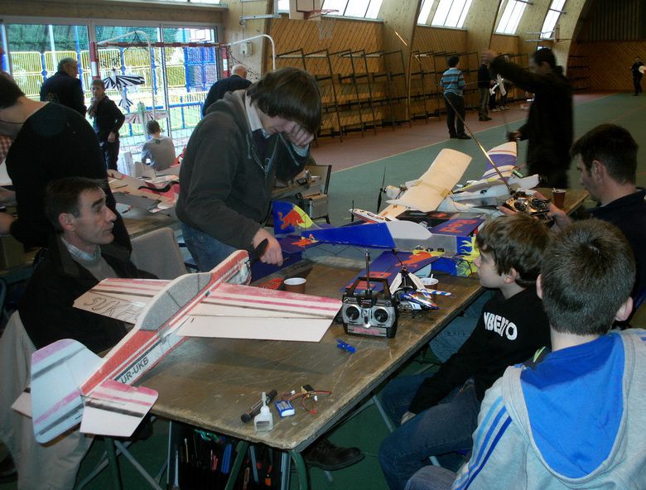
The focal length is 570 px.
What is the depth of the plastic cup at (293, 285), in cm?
252.1
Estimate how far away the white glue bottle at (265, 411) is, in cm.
157.4
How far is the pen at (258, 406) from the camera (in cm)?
162.0
